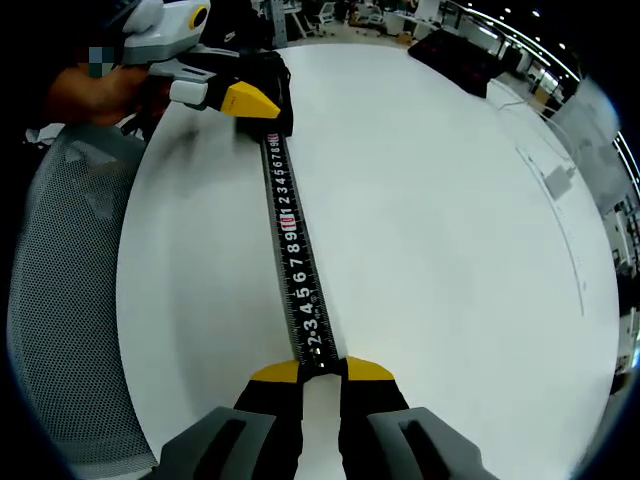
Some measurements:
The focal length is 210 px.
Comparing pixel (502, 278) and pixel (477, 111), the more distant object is pixel (477, 111).
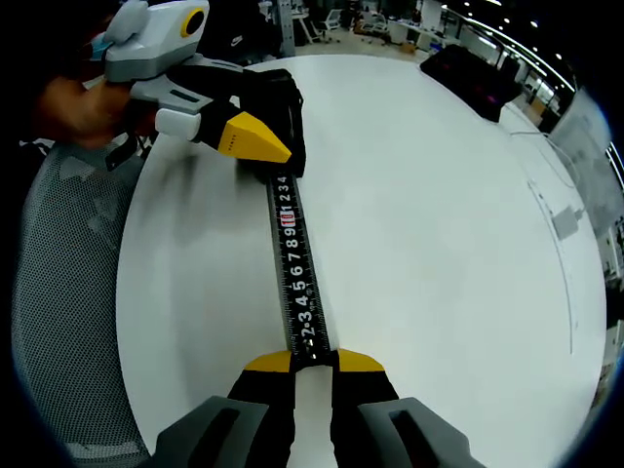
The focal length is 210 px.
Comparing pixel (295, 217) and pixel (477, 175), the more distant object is pixel (477, 175).
